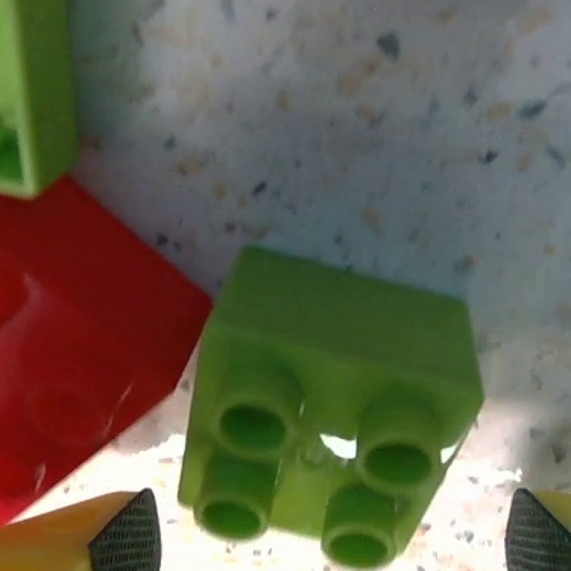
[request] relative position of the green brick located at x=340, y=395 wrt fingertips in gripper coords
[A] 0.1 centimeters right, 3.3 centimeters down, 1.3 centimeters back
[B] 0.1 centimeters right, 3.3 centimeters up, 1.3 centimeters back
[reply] B
